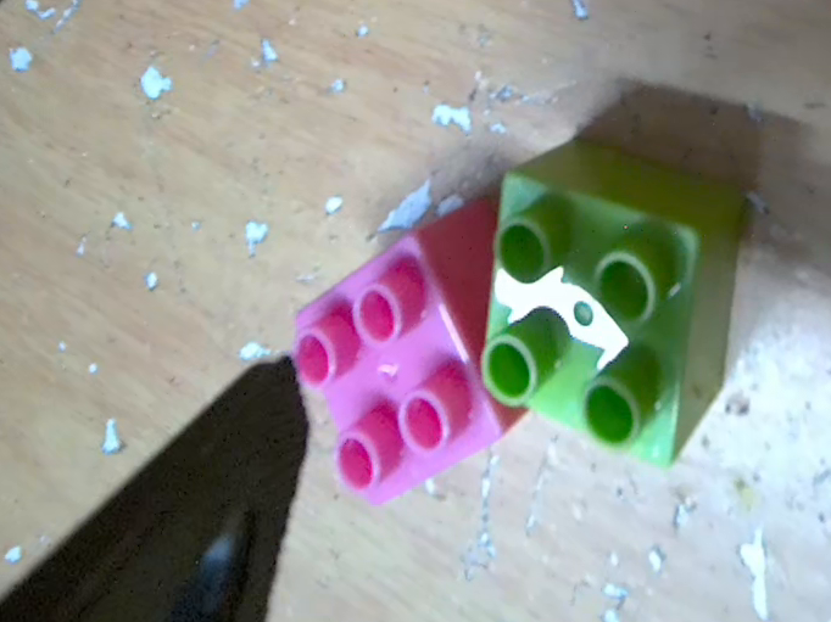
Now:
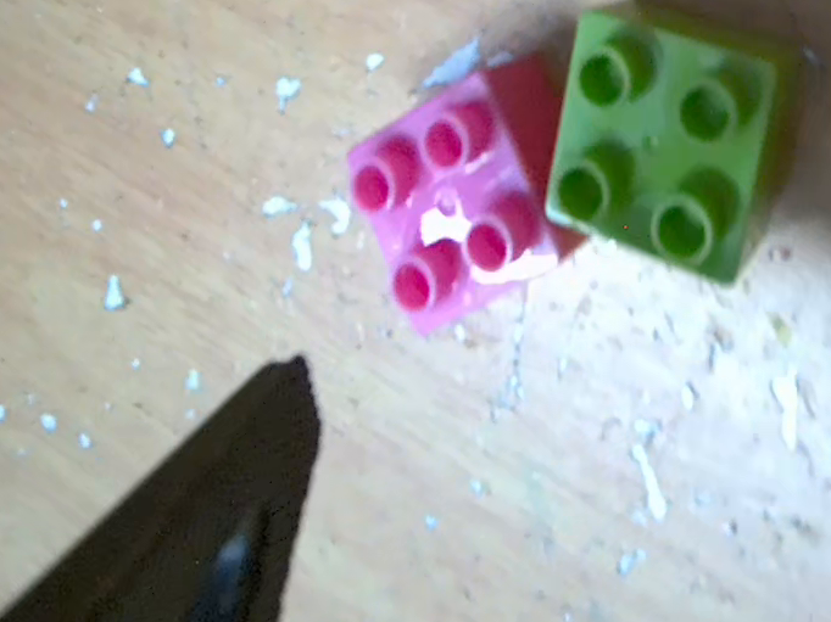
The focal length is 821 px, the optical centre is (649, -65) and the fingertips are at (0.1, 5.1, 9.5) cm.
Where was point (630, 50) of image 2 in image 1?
[548, 219]
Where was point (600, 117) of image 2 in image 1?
[522, 292]
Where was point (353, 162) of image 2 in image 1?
[299, 329]
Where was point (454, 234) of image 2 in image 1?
[394, 407]
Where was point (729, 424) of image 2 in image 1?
[699, 590]
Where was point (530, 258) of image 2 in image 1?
[468, 434]
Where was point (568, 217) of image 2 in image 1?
[501, 394]
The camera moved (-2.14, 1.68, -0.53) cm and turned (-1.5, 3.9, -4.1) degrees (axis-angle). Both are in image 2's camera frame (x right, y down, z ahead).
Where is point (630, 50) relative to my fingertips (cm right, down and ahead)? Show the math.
In image 1: (548, 219)
Lens distortion: small
With the camera's turn undone = (548, 219) rotated by (1.5, -3.9, 4.1) degrees = (472, 188)
Parallax in x = 472 - 630 = -158 px
Pixels from centre = 472 - 649 = -177 px
Depth = (focal length * move right - pixels from centre * move ahead) / parallax = (821 * (-2.14) - (-177) * (-0.53)) / (-158) = (-1756.94 - 93.81) / (-158) = -1850.75 / (-158) = 11.7 cm
Right of the camera = (x - centre x) * depth / focal length = (630 - 649) * 11.7 / 821 = -0.3 cm
Down from the camera = (y - centre y) * depth / focal length = (50 - (-65)) * 11.7 / 821 = 1.6 cm
Offset = (right, down, depth) - fingertips = (-0.3, 1.6, 11.7) - (0.1, 5.1, 9.5) = (-0.4, -3.5, 2.2) cm
If I closed now, would that point be between the fingertips? no
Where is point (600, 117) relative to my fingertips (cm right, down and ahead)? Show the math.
In image 1: (522, 292)
Lens distortion: small
With the camera's turn undone = (522, 292) rotated by (1.5, -3.9, 4.1) degrees = (441, 260)
Parallax in x = 441 - 600 = -159 px
Pixels from centre = 441 - 649 = -208 px
Depth = (focal length * move right - pixels from centre * move ahead) / parallax = (821 * (-2.14) - (-208) * (-0.53)) / (-159) = (-1756.94 - 110.24) / (-159) = -1867.18 / (-159) = 11.7 cm
Right of the camera ≈ -0.7 cm
Down from the camera ≈ 2.4 cm
Offset = (right, down, depth) - fingertips = (-0.7, 2.4, 11.7) - (0.1, 5.1, 9.5) = (-0.8, -2.7, 2.2) cm
If I closed now, would that point be between the fingertips? no
